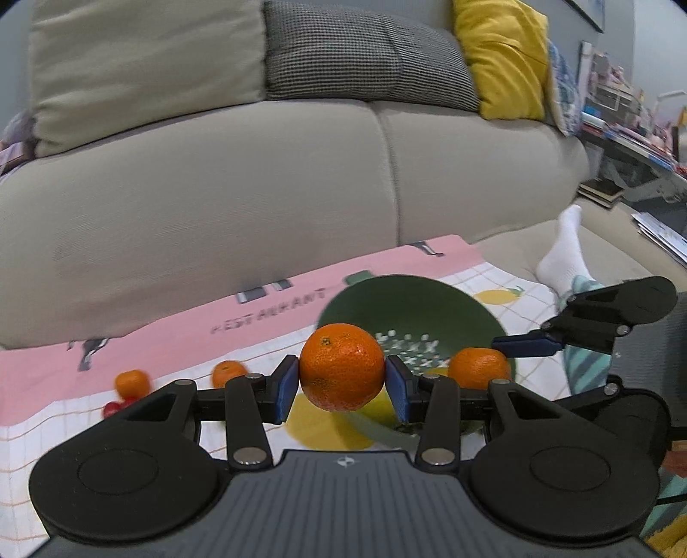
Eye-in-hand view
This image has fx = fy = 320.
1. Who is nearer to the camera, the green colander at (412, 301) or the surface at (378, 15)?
The green colander at (412, 301)
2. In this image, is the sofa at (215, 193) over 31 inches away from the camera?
No
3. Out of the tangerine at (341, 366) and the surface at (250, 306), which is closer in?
The tangerine at (341, 366)
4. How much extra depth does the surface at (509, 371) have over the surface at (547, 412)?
4.8 inches
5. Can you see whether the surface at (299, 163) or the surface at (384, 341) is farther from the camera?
The surface at (299, 163)
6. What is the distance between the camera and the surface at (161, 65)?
13.1 inches
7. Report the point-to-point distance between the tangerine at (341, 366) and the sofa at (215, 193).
14.8 inches
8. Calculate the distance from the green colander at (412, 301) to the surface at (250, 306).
8.7 inches
